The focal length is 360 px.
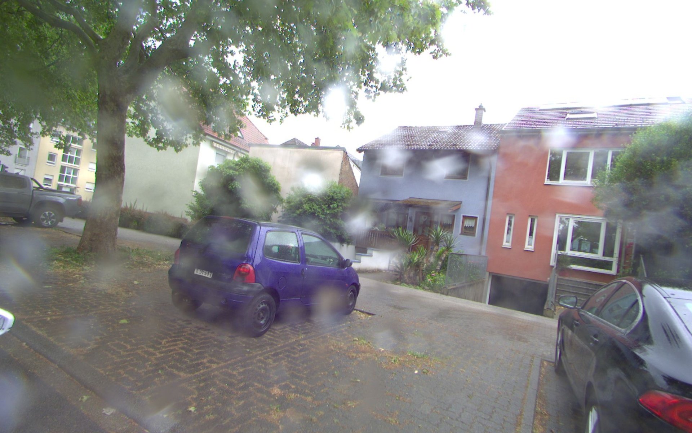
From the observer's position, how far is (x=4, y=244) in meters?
8.80

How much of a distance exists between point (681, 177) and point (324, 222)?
13017 mm

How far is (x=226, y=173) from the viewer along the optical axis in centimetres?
1732

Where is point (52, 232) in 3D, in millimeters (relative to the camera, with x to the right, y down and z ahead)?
(-10581, 213, 12728)

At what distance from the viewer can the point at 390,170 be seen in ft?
63.0

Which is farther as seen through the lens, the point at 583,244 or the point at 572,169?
the point at 572,169

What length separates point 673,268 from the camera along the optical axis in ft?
35.8

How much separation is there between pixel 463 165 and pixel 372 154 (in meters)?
5.04

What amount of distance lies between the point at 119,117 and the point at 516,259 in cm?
1490

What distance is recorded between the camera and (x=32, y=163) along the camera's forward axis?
42277mm

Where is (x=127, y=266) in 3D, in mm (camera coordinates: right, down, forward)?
(-4723, 840, 7643)

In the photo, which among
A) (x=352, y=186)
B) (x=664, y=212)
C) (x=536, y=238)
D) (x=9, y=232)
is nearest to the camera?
(x=664, y=212)

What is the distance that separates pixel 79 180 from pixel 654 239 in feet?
194

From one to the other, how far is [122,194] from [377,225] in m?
14.0

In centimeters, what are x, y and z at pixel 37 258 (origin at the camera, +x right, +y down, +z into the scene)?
(-611, 61, 701)

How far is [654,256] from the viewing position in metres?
11.2

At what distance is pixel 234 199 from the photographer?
61.6 ft

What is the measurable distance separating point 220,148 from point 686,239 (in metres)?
26.7

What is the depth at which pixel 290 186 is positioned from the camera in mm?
22527

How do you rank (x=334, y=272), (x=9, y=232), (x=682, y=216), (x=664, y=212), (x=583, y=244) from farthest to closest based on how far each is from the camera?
(x=583, y=244)
(x=9, y=232)
(x=682, y=216)
(x=664, y=212)
(x=334, y=272)

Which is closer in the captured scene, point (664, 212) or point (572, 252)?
point (664, 212)

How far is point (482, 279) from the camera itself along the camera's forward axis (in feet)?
49.7

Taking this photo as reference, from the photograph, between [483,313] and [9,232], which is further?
[9,232]
